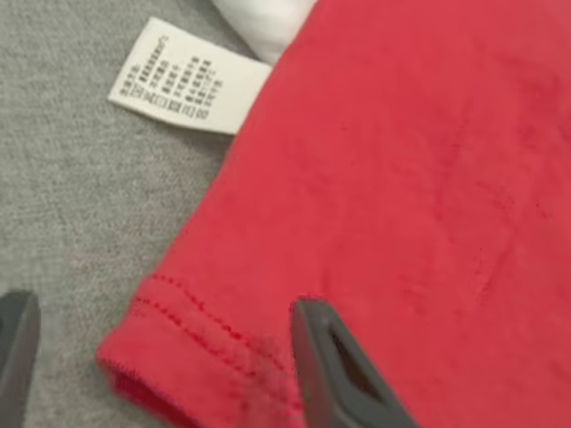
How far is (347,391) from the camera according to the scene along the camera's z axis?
85 mm

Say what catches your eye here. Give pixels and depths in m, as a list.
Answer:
- care label (185, 76): 0.145 m

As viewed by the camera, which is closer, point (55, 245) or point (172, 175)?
point (55, 245)

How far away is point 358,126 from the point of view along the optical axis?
146 millimetres

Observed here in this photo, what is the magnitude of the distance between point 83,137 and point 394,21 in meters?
0.078

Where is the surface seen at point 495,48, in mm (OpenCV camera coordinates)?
(47, -38, 165)

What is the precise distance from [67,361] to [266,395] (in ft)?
0.117

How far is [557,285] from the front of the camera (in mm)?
146

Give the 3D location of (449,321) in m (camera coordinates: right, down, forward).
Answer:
(0.032, 0.022, 0.135)

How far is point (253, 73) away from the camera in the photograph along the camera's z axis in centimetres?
15.1

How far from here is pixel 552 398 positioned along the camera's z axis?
134 millimetres

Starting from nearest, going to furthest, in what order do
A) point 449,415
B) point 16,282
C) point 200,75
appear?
1. point 16,282
2. point 449,415
3. point 200,75

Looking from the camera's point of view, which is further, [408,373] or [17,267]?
[408,373]

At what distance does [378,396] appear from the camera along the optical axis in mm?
85

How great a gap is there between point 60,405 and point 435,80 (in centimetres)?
11.0

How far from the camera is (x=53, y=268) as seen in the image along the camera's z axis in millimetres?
108

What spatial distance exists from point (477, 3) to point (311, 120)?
0.189ft

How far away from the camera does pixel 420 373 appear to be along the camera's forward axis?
0.418 feet
